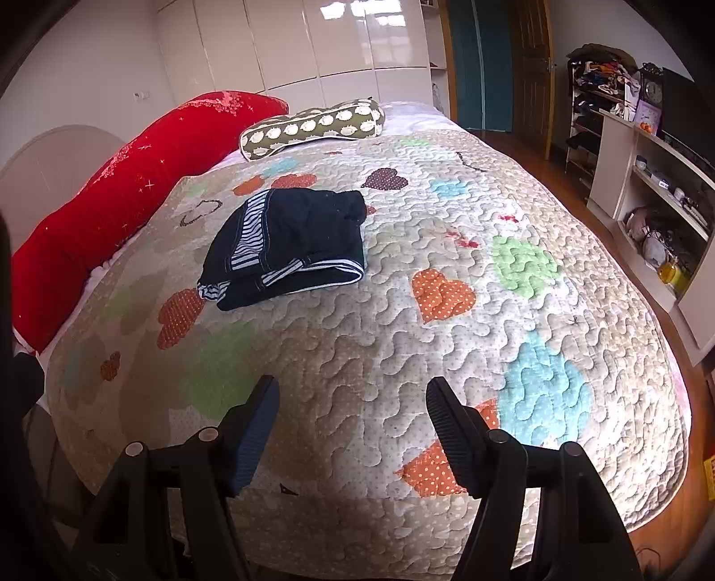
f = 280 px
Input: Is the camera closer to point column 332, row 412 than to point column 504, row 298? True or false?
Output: True.
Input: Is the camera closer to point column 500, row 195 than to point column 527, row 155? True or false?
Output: True.
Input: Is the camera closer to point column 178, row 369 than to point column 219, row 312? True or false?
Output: True.
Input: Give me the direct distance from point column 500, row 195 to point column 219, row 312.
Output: About 38.6 centimeters.
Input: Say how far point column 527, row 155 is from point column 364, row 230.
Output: About 250.2 centimeters.
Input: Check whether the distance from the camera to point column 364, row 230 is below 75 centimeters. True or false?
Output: True.
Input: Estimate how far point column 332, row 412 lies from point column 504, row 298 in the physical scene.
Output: About 17.3 centimeters.
